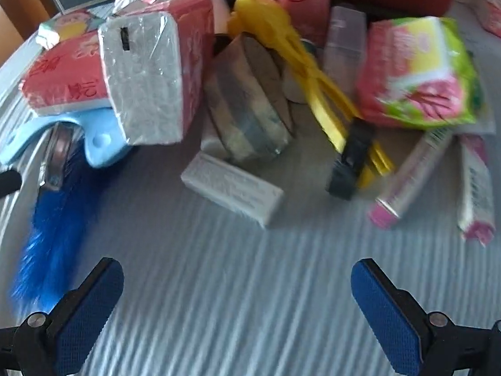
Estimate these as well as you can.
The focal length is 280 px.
Question: The ribbed grey cloth at (243, 344): which way does the green-pink pack have to move to get there, right or left?
Answer: left

Question: The green-pink pack: which way does the tape roll have to move to get there, right or left?
Answer: right

Question: Can you confirm whether the white box at (232, 189) is wider than 0.044 m? True or false?
Answer: false

Question: Image-space vertical direction of the white box at (232, 189) relative to the tape roll: up or down?
Answer: down

Question: Is the white box at (232, 189) positioned on the right or on the left of the green-pink pack, as seen in the image?
Answer: left

Question: Relative to the photo, should the tape roll be pushed down or up so it arrives at the ribbed grey cloth at (243, 344)?
Answer: down

Question: Please state whether the ribbed grey cloth at (243, 344) is down or up from the green-pink pack in the image frame.
Answer: down

